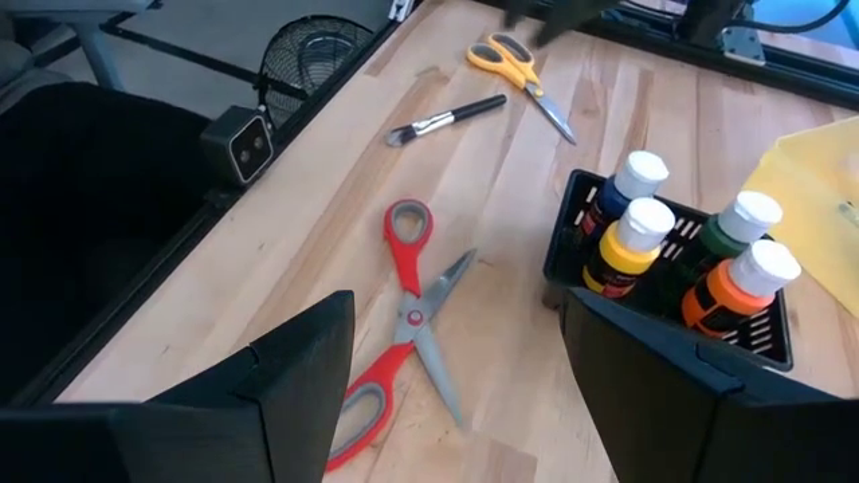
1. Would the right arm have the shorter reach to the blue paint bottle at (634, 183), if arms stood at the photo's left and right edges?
yes
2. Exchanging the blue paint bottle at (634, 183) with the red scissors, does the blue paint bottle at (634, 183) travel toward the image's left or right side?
left
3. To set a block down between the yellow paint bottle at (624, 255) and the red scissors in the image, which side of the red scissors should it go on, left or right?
right
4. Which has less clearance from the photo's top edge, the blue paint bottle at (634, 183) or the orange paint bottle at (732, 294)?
the blue paint bottle
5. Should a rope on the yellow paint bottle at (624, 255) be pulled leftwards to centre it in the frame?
yes
